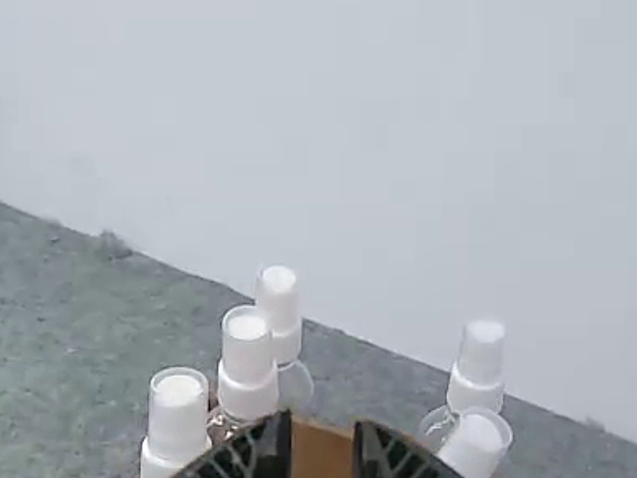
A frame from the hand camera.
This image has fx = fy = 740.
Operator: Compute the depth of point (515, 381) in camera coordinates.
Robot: 50.8 cm.
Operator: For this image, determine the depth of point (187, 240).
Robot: 60.4 cm.
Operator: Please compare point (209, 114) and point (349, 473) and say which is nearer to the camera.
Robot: Point (349, 473).
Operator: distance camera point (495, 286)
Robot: 49.6 cm.
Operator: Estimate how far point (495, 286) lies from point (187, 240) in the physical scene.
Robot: 25.0 cm.
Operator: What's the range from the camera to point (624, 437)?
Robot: 48.3 cm.
